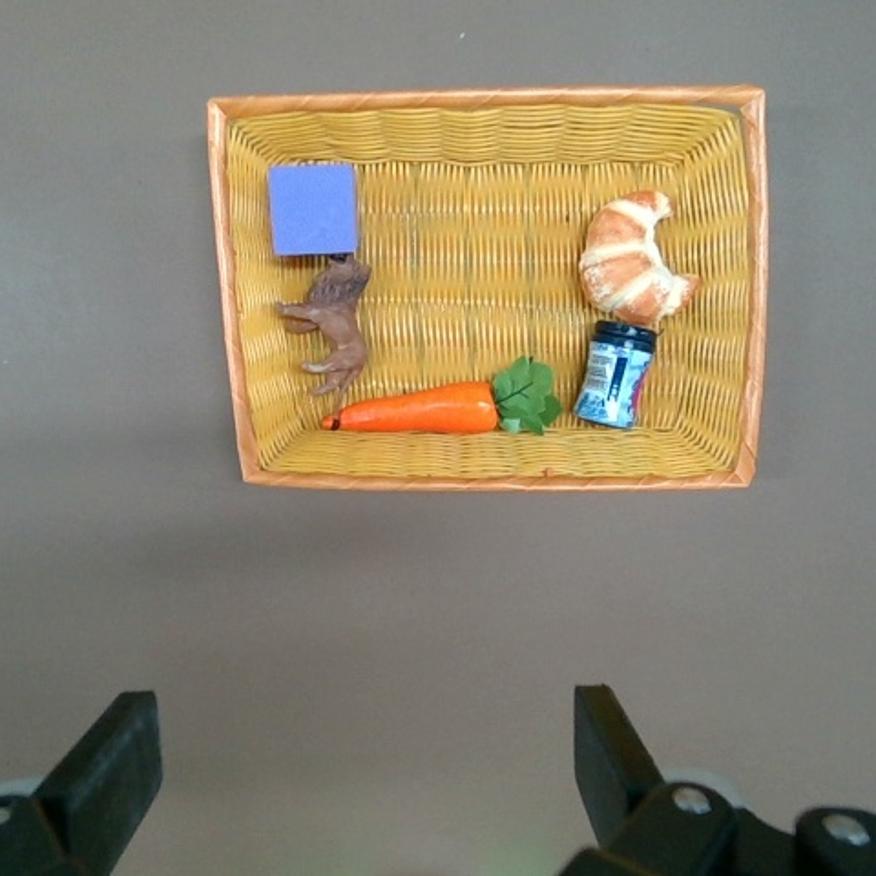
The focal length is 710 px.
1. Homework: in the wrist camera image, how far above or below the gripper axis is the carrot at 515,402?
Measured in the wrist cam image, the carrot at 515,402's vertical distance from the end effector's aim line is 4.4 centimetres up.
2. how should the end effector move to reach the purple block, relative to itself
The arm brings its fingertips to the purple block by translating the gripper 5.9 centimetres left, 19.2 centimetres up and 35.8 centimetres forward.
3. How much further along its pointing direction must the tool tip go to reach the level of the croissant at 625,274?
Moving straight along its axis, the tool tip reaches the level of the croissant at 625,274 after 37.5 centimetres.
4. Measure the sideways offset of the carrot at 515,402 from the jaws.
With respect to the gripper tips, the lateral displacement of the carrot at 515,402 is 9.2 centimetres right.
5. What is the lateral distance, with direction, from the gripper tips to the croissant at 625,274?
To line the gripper up with the croissant at 625,274, it needs to move 16.9 centimetres right.
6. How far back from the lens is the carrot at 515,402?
The camera is separated from the carrot at 515,402 by 55.4 centimetres.
